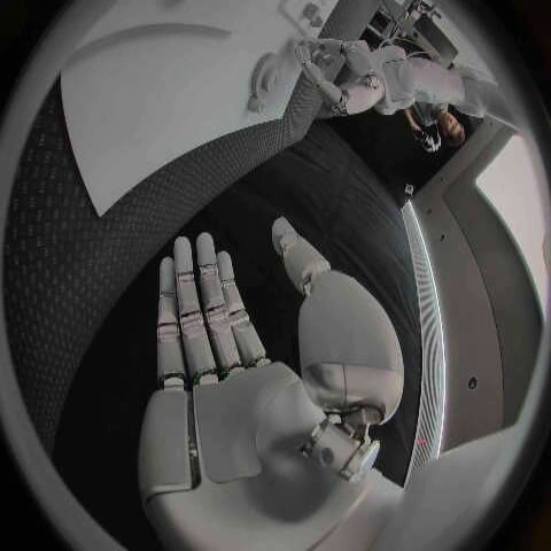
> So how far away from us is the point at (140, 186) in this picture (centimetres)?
I'd estimate 11.5 centimetres.
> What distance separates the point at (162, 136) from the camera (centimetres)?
Looks like 10.3 centimetres.
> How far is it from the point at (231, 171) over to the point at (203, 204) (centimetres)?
I get 7.8 centimetres.
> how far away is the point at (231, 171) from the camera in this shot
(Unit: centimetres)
27.7 centimetres or so.
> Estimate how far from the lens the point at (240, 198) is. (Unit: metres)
Somewhere near 0.326 metres.
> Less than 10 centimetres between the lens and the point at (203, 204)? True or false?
false
